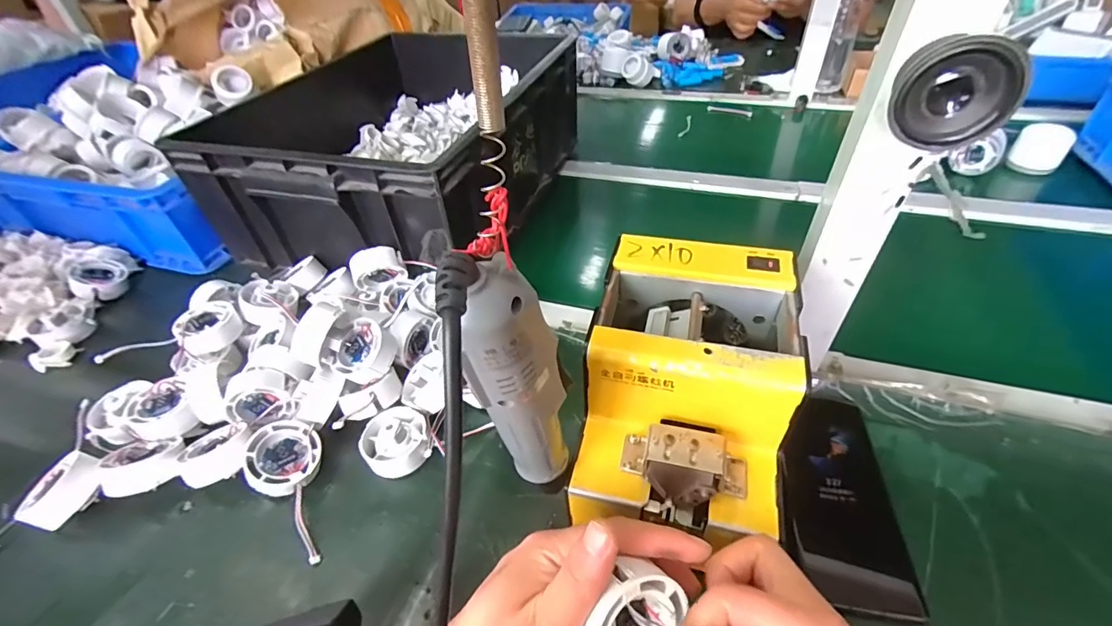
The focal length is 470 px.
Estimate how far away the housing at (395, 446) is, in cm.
39.9
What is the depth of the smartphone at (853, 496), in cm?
36.0
